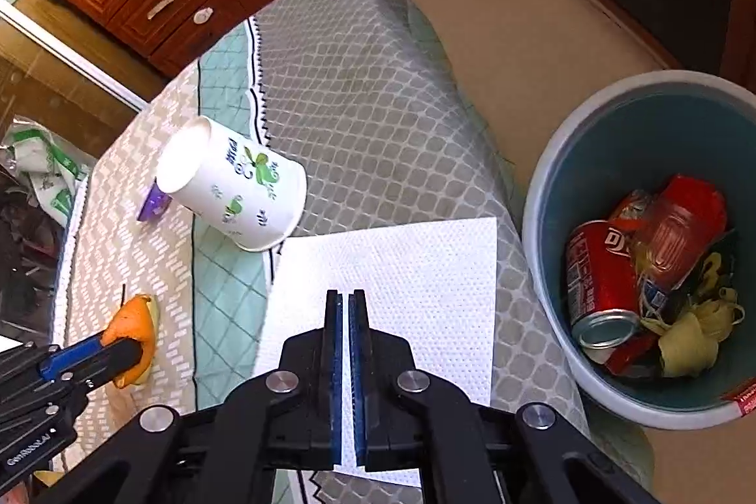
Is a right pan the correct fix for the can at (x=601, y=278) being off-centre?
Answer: Yes.
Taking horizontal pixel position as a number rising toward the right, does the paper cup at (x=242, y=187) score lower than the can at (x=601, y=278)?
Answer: Yes.
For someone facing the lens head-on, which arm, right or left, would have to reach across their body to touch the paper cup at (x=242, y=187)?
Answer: Left.
